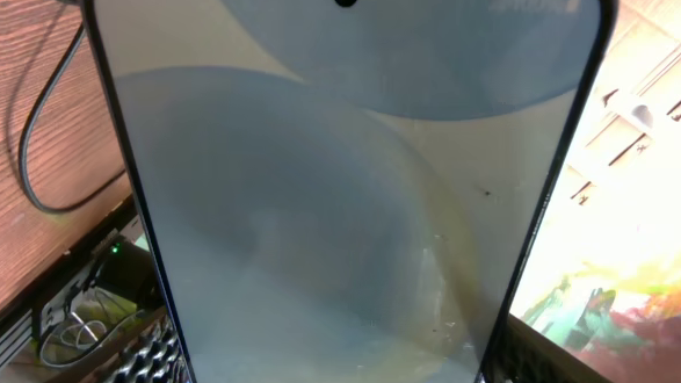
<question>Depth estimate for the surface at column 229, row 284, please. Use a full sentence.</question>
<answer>The distance between the camera and the surface at column 229, row 284 comes out to 0.086 meters.</answer>
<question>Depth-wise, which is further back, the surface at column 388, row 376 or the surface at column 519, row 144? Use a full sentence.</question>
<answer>Seen from the camera, of the surface at column 388, row 376 and the surface at column 519, row 144 the further one is the surface at column 388, row 376.</answer>
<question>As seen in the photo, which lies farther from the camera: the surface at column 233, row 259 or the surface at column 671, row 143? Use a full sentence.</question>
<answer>Comparing how far the surface at column 233, row 259 and the surface at column 671, row 143 are from the camera, the farther is the surface at column 671, row 143.</answer>
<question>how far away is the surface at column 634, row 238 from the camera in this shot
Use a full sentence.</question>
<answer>From the lens, the surface at column 634, row 238 is about 0.991 meters away.</answer>
